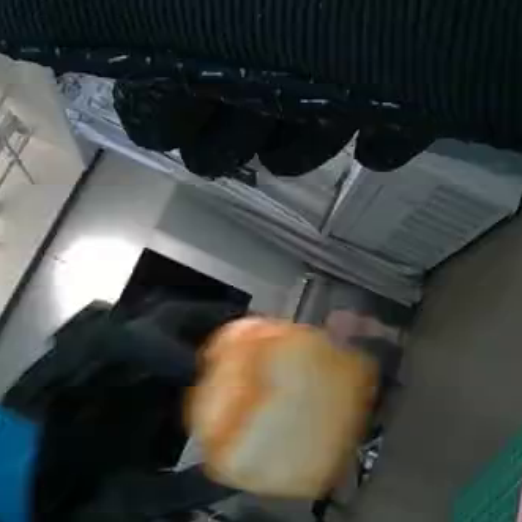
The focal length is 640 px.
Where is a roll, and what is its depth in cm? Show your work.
Pixel: (281, 401)
Endpoints: (251, 492), (305, 324)
Size in the image = √((305 − 251)² + (492 − 324)²) = 176 px
Real size ≈ 4.9 cm
Distance = focal length × real size / size in the image = 640 × 4.9 / 176 = 17.8 cm
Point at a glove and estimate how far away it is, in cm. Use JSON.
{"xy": [379, 0], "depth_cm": 7.7}
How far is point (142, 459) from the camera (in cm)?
23.5
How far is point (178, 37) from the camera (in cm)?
8.5
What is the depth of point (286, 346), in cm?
17.8
